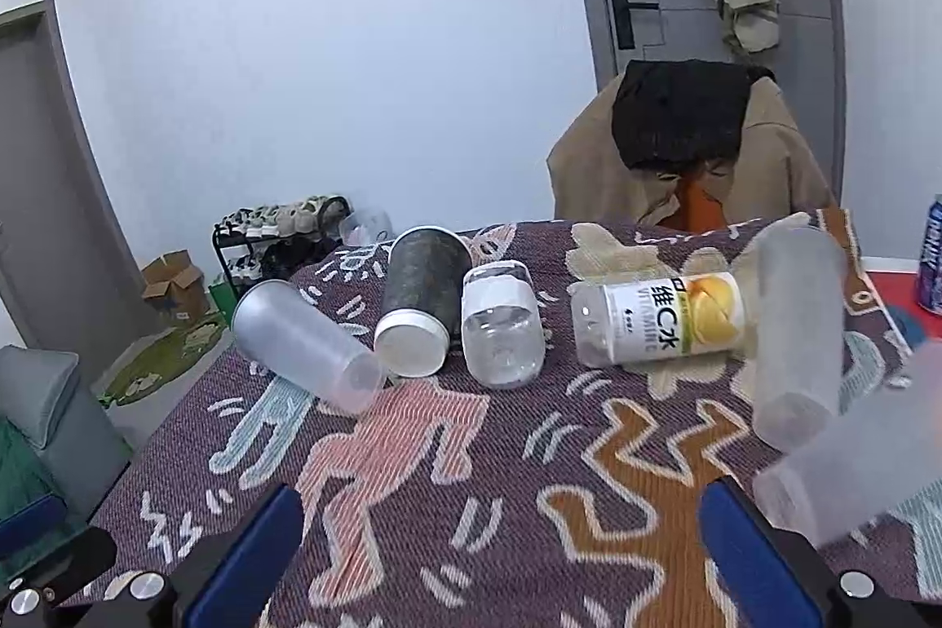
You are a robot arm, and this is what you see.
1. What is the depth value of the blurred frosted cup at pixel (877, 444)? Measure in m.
0.208 metres
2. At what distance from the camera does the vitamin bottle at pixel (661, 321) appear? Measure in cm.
35.2 centimetres
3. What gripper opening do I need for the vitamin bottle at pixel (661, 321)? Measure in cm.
5.9 centimetres
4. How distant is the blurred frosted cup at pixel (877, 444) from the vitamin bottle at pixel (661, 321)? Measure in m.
0.181 metres
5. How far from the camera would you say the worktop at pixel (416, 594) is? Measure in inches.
10.1 inches
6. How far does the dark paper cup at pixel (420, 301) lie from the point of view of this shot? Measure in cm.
41.1 centimetres
